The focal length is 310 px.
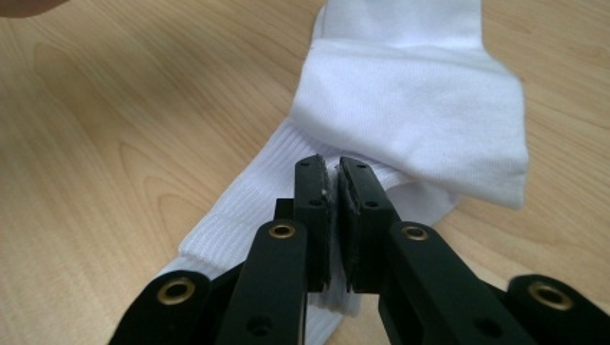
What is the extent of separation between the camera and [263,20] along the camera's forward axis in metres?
0.25

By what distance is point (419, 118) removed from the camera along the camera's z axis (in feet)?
0.40

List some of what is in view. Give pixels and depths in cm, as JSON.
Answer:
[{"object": "ribbed cuff", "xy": [245, 209], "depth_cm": 14.6}]

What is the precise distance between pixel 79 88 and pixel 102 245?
0.12m

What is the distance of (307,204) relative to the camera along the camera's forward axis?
0.255ft

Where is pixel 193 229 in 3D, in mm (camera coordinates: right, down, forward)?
(-51, 26, 144)

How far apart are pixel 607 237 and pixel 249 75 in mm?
217

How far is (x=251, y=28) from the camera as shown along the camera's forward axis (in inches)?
9.48

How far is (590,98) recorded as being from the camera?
0.20 meters

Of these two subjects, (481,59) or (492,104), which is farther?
(481,59)

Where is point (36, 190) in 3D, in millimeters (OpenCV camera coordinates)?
(-140, 10, 162)

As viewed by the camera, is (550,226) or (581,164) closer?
(550,226)

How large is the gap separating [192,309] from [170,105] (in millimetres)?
169

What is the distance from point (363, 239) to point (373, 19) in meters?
0.13

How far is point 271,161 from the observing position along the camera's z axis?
164 millimetres

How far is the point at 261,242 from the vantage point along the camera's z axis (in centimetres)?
6.7

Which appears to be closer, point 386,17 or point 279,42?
point 386,17

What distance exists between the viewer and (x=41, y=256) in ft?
0.47
